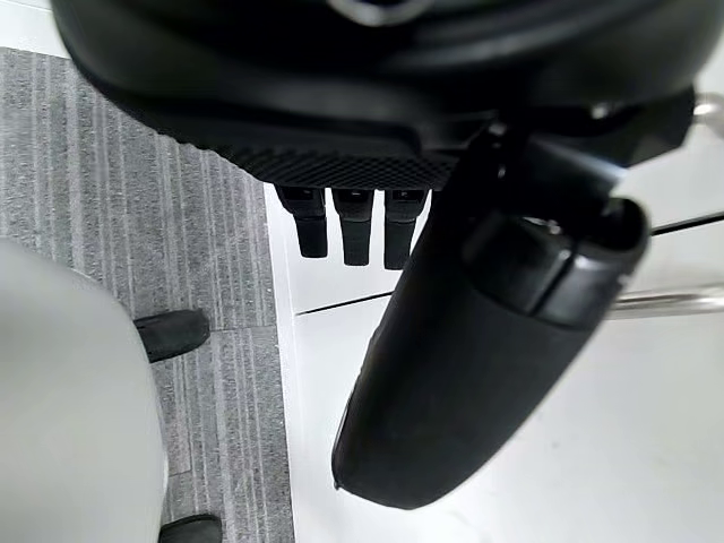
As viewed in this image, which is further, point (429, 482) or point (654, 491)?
point (654, 491)

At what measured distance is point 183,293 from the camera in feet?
1.788

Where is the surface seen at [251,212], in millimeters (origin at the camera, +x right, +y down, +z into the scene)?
(-230, -139, 615)

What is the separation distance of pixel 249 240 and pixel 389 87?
61.3 centimetres

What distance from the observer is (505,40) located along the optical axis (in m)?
0.038

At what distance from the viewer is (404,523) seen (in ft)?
1.007

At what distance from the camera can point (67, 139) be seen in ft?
1.607

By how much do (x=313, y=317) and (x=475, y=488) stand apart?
0.987 ft

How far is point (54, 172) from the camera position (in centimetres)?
47.8

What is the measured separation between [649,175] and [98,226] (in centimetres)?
63.8

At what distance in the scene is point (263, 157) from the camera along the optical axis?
0.067 metres

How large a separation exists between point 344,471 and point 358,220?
0.327 ft

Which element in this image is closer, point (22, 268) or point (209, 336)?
point (22, 268)

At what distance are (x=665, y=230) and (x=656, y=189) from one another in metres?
0.017

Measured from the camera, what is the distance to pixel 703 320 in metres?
0.126

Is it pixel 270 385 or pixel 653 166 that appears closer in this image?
pixel 653 166

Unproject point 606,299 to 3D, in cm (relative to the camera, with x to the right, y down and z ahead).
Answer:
(3.0, 0.1, 4.4)

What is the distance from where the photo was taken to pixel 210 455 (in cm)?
54.1

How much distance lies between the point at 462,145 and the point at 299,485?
2.117 ft

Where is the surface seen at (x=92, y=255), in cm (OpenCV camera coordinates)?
(-41.7, -4.8, 49.1)

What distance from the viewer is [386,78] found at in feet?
0.137

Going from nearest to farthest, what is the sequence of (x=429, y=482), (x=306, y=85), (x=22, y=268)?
(x=306, y=85)
(x=429, y=482)
(x=22, y=268)

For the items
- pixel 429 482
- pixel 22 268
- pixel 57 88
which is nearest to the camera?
pixel 429 482
